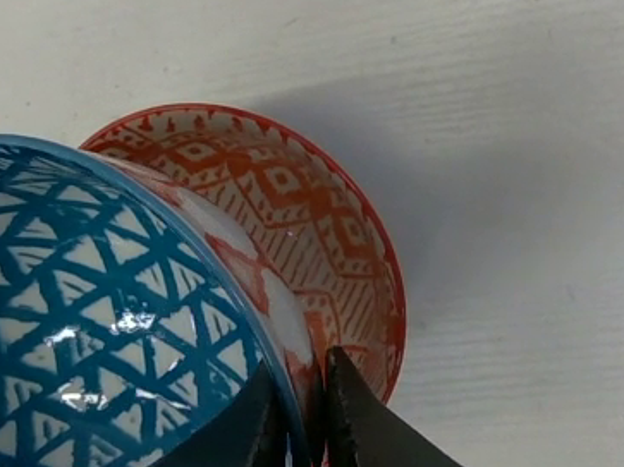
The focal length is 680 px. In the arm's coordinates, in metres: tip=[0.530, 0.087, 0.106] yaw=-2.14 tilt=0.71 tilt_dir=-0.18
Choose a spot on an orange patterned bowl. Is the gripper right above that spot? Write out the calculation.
Orange patterned bowl: pixel (303, 212)
Where the gripper would land: (333, 322)
Offset right in the picture ≈ -0.013 m
Offset up in the picture ≈ 0.025 m
Picture right, in the arm's axes = (cos(yaw), sin(yaw)) = (cos(-2.14), sin(-2.14)) = (-0.539, -0.842)
Picture up, in the arm's axes = (-sin(yaw), cos(yaw)) = (0.842, -0.539)
Move = offset right × picture right + offset up × picture up = -0.013 × (-0.539, -0.842) + 0.025 × (0.842, -0.539) = (0.028, -0.003) m
Goal = tip + move = (0.530, 0.087) + (0.028, -0.003) = (0.558, 0.084) m
Length of the move = √(0.028² + (-0.003)²) = 0.028 m
Lined up (within 0.02 m)? 0.028 ≥ 0.02, so no
